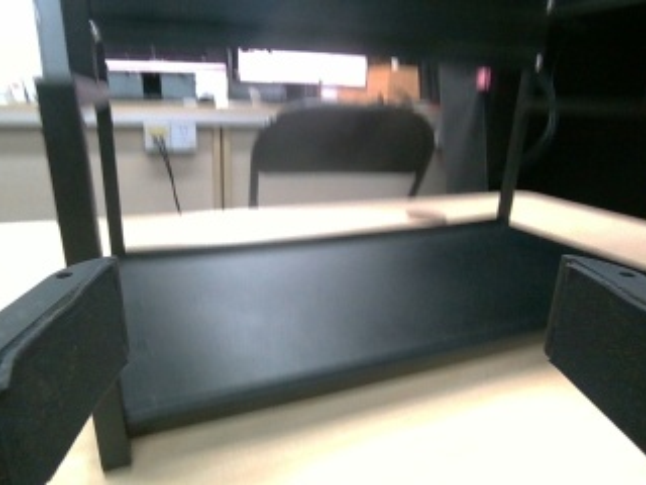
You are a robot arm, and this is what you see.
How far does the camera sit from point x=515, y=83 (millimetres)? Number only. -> 1538
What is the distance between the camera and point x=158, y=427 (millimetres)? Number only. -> 203
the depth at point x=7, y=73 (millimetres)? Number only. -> 2844
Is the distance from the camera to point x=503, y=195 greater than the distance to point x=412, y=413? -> Yes.
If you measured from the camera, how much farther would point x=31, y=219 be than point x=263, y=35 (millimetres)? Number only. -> 1054
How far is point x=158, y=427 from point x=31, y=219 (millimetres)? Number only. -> 1446
